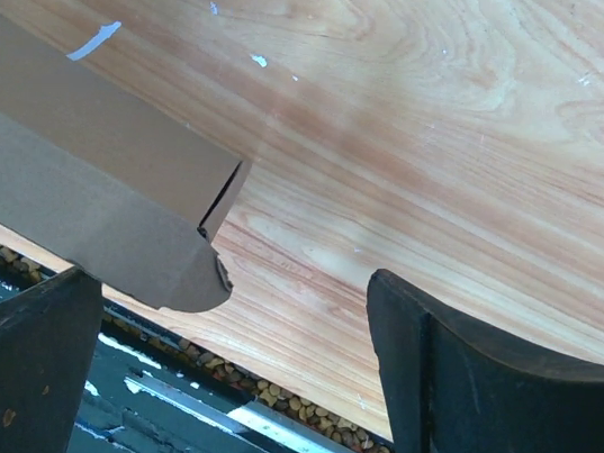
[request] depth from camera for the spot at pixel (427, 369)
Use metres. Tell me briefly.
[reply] About 0.099 m from the camera.
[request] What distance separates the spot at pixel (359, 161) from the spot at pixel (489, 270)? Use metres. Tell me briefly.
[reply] Approximately 0.076 m.
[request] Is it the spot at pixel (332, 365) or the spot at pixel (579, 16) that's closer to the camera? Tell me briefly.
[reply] Closer: the spot at pixel (579, 16)
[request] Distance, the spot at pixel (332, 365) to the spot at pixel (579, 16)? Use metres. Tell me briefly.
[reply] roughly 0.178 m
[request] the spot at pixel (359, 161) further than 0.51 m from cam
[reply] No.
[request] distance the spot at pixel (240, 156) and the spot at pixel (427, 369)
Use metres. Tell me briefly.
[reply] Somewhere around 0.130 m.
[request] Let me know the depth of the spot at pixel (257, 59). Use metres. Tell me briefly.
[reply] Around 0.188 m.
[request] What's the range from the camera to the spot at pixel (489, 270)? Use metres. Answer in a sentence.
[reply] The depth is 0.219 m.
